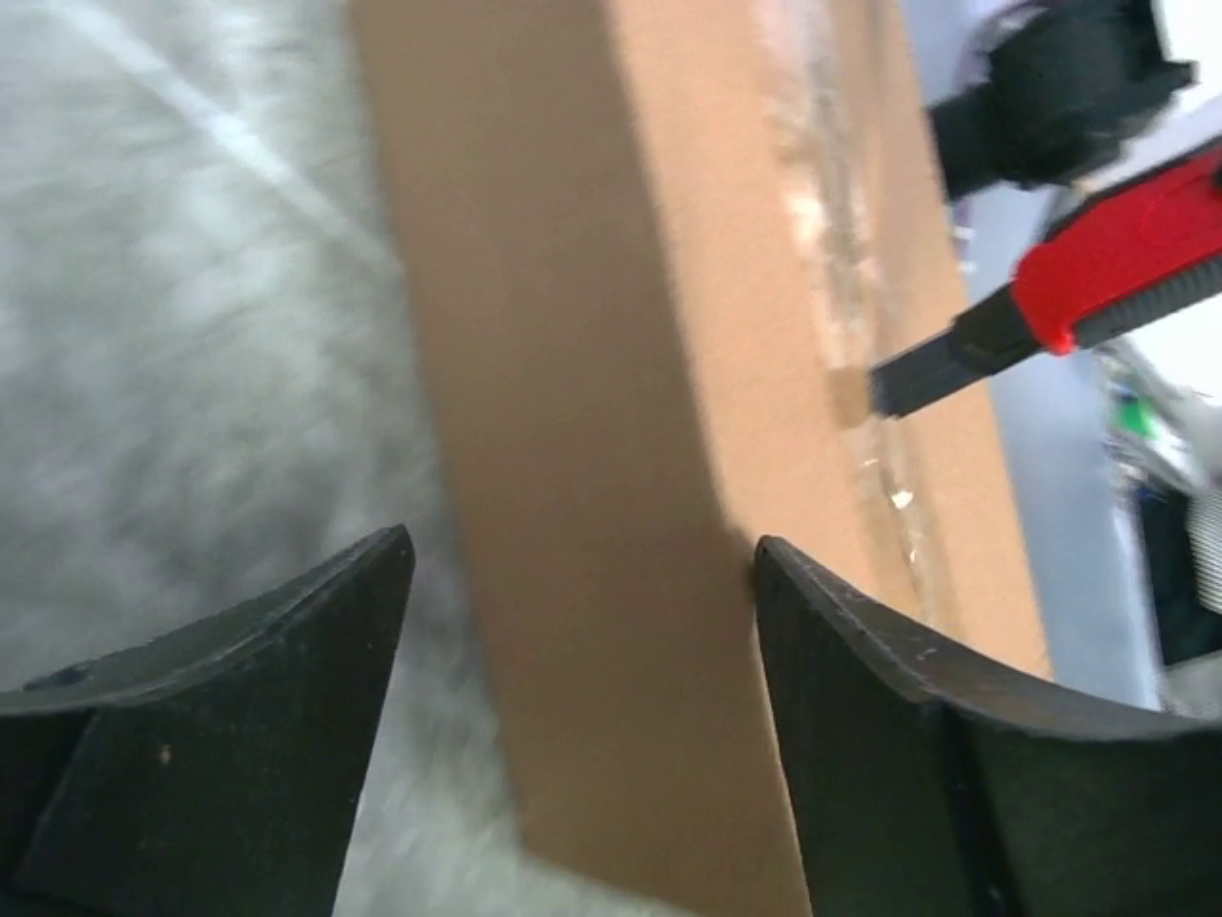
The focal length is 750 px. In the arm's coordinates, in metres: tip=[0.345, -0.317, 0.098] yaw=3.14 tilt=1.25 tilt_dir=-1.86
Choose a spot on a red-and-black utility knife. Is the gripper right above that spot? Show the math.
Red-and-black utility knife: at (1135, 256)
Where the gripper would land: (401, 583)
Error right in the picture ~ 0.093 m
Error up in the picture ~ 0.067 m
Picture right, in the arm's axes = (cos(yaw), sin(yaw)) = (cos(3.14), sin(3.14)) = (-1.000, 0.002)
Picture up, in the arm's axes = (-sin(yaw), cos(yaw)) = (-0.002, -1.000)
Move = error right * picture right + error up * picture up = 0.093 * (-1.000, 0.002) + 0.067 * (-0.002, -1.000) = (-0.093, -0.067) m
New position = tip + move = (0.345, -0.317) + (-0.093, -0.067) = (0.252, -0.384) m
Length of the move = sqrt((-0.093)**2 + (-0.067)**2) = 0.115 m
Lined up (within 0.02 m)? 0.115 >= 0.02, so no
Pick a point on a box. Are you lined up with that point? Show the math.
Box: at (642, 415)
Where the gripper would land: (401, 583)
Error right in the picture ~ 0.011 m
Error up in the picture ~ 0.030 m
Picture right, in the arm's axes = (cos(yaw), sin(yaw)) = (cos(3.14), sin(3.14)) = (-1.000, 0.002)
Picture up, in the arm's axes = (-sin(yaw), cos(yaw)) = (-0.002, -1.000)
Move = error right * picture right + error up * picture up = 0.011 * (-1.000, 0.002) + 0.030 * (-0.002, -1.000) = (-0.011, -0.030) m
New position = tip + move = (0.345, -0.317) + (-0.011, -0.030) = (0.334, -0.347) m
Length of the move = sqrt((-0.011)**2 + (-0.030)**2) = 0.032 m
Lined up (within 0.02 m)? 0.032 >= 0.02, so no
